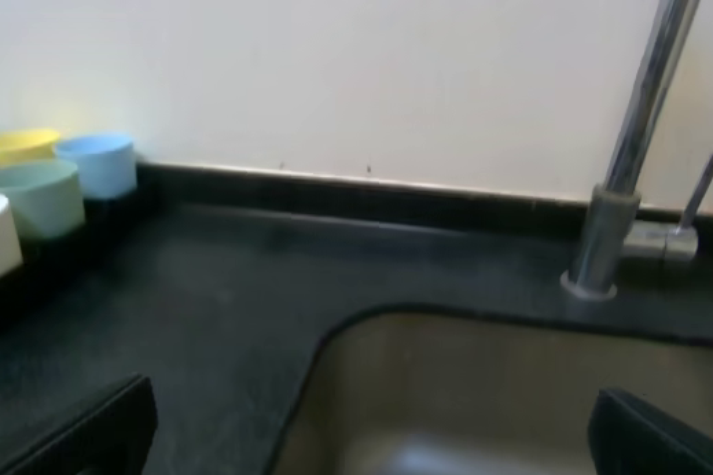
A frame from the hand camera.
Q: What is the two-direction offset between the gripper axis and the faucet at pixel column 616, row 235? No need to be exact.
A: 20 centimeters to the right, 9 centimeters down
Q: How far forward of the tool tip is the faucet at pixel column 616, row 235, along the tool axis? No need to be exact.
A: Approximately 28 centimeters
